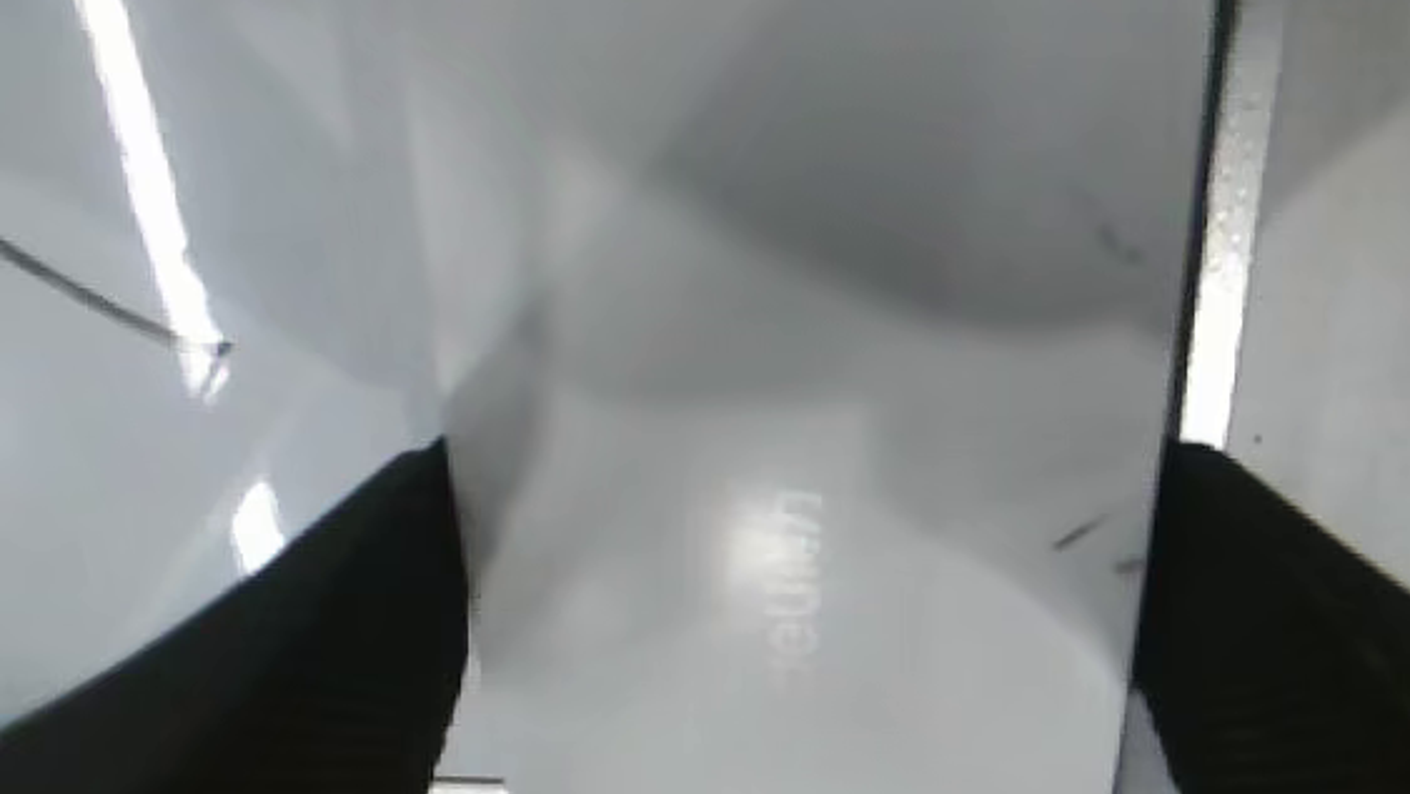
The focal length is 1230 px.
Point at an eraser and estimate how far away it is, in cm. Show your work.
Position in the image: (802, 364)
Edge pixels: (452, 348), (1170, 348)
Size in the image = 1170 - 452 = 718 px
Actual size ≈ 5.8 cm
Distance from the camera = focal length · actual size / size in the image = 1230 · 5.8 / 718 = 9.9 cm
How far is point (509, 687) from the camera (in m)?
0.12
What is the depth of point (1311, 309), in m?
0.14
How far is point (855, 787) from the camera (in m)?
0.12
